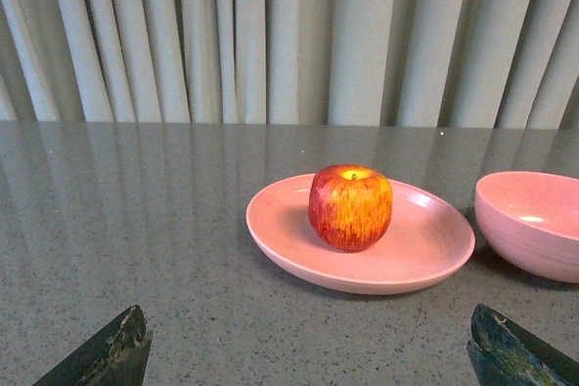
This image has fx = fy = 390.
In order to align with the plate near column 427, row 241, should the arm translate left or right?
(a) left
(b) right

(b)

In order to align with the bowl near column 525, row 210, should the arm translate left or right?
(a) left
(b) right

(b)

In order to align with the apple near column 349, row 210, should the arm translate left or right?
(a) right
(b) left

(a)

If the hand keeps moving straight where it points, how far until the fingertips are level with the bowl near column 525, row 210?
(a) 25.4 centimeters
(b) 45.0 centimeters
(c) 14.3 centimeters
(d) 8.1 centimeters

(a)

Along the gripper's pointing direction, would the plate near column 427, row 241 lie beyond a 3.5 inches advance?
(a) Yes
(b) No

(a)

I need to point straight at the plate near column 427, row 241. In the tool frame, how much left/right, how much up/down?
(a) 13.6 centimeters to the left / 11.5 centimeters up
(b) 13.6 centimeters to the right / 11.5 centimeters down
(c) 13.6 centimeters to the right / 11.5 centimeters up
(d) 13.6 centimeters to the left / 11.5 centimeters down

(b)

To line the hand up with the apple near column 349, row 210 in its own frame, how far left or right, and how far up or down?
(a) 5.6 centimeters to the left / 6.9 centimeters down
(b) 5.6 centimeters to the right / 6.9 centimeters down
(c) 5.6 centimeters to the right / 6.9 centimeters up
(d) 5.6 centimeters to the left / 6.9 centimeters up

(b)

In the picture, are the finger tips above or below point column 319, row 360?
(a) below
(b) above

(b)

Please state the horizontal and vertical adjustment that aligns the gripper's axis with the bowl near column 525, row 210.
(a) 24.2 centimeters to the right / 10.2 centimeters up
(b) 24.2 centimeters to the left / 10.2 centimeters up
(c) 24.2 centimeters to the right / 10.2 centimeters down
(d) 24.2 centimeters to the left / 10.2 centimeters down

(c)

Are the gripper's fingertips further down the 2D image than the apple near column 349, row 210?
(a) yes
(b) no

(a)

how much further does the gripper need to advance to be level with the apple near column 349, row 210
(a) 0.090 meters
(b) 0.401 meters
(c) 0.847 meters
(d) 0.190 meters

(d)

